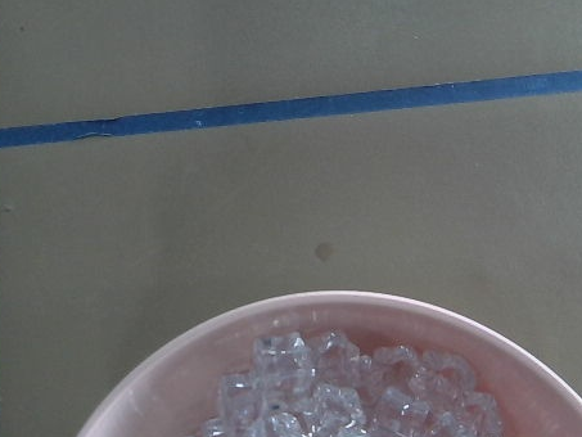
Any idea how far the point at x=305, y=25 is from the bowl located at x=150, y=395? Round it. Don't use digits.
nineteen centimetres

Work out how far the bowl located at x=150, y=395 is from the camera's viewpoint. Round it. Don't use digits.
twenty-two centimetres

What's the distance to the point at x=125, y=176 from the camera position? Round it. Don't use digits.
thirty-one centimetres

